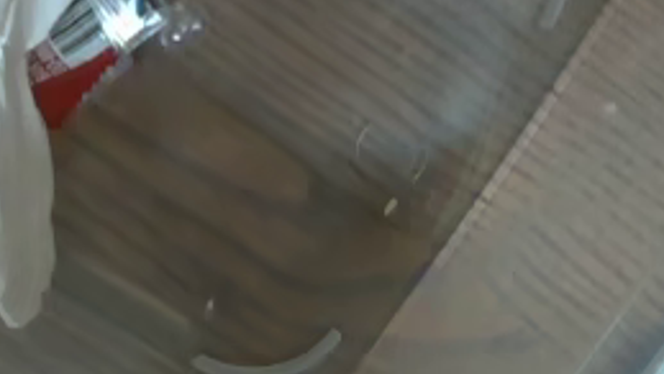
As far as I can tell, pixel column 475, row 295 is 22cm from the camera.
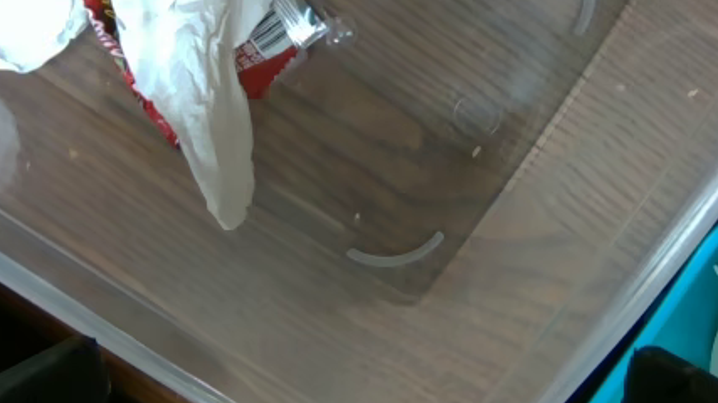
As far as I can tell, the tub at column 500, row 123 is 21cm from the camera.
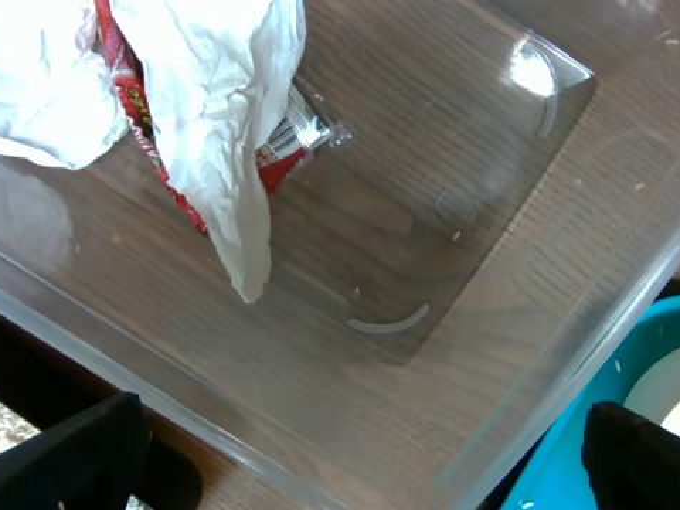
As far as I can tell, the red foil wrapper at column 139, row 121 is 18cm from the camera.
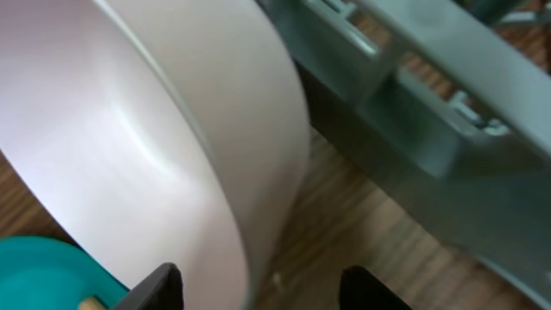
As far as I can tell, pixel column 173, row 222 is 14cm from the camera.
